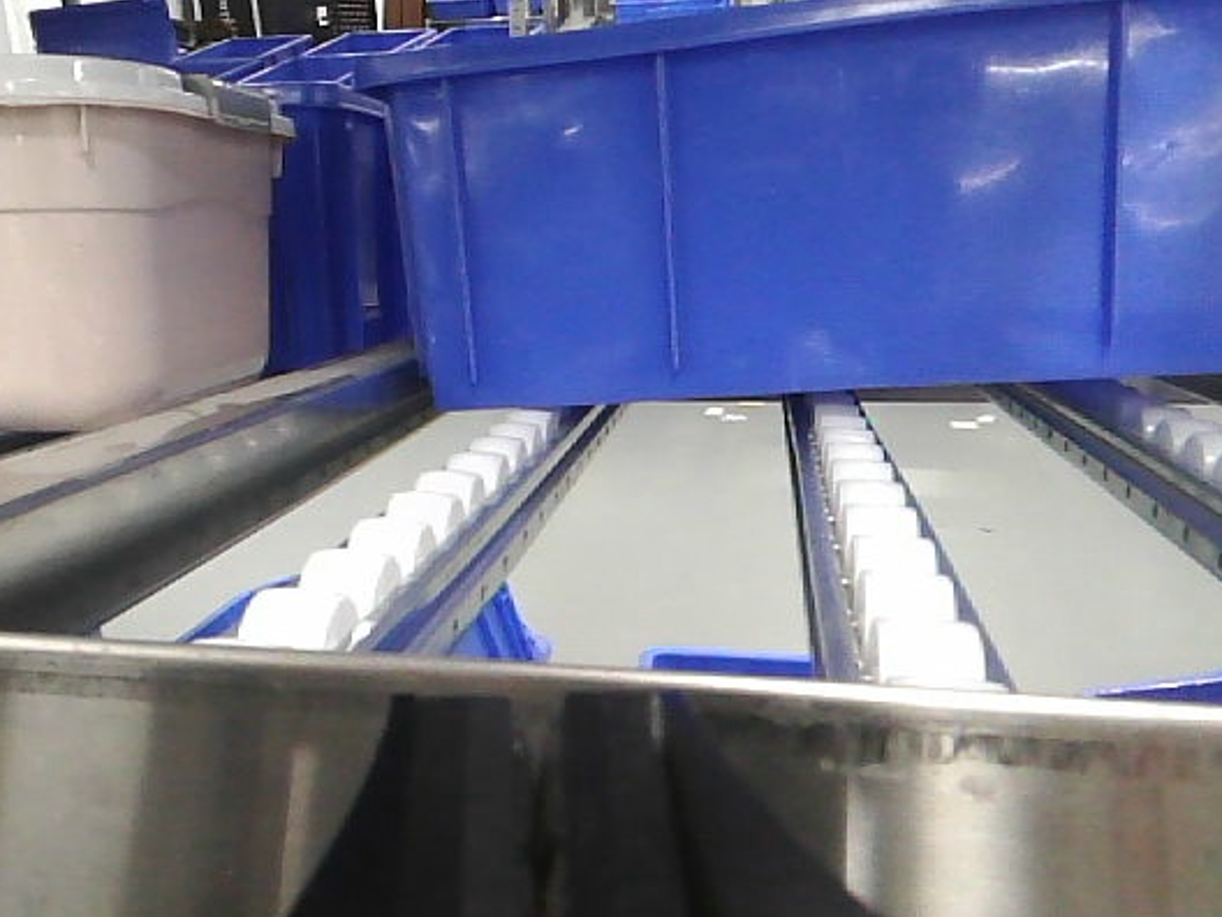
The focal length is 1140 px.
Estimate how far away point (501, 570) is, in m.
0.412
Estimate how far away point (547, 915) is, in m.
0.083
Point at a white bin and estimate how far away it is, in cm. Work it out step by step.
Pixel: (26, 232)
Endpoints: (38, 56), (38, 429)
Size in the image = 429 - 56 = 373 px
Real size ≈ 15.1 cm
Depth = focal length * real size / size in the image = 1140 * 15.1 / 373 = 46.2 cm
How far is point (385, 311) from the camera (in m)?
0.690
